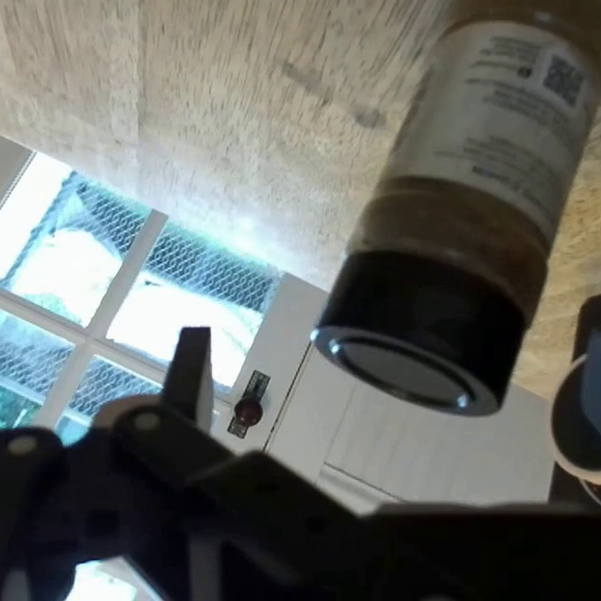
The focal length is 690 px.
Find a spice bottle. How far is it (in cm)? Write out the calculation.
Position in the image: (486, 129)
Endpoints: (386, 164), (558, 228)
Span in the image = sqrt((558 - 386)**2 + (228 - 164)**2) = 184 px
Real span ~ 4.1 cm
Distance from the camera = focal length * real span / span in the image = 690 * 4.1 / 184 = 15.4 cm
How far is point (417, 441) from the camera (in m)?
1.802
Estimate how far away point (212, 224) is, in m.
0.426
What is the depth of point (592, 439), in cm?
21.0
